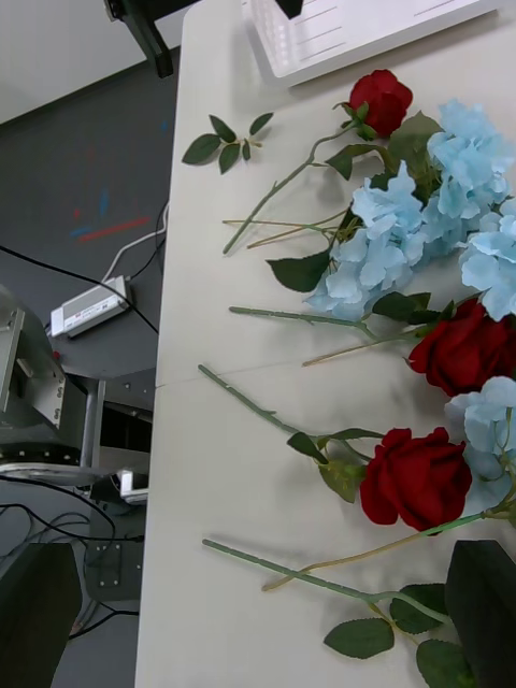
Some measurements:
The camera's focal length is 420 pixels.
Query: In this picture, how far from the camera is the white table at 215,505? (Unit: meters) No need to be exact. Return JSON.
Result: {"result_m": 0.44}
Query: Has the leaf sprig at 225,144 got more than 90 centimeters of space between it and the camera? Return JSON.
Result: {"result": false}
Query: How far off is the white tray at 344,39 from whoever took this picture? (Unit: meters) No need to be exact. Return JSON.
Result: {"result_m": 0.67}
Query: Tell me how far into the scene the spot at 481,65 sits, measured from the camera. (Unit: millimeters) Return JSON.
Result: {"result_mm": 556}
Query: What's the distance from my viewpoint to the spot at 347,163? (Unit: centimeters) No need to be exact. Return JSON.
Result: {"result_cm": 53}
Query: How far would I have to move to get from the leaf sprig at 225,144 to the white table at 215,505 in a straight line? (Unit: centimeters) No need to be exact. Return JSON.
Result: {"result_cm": 54}
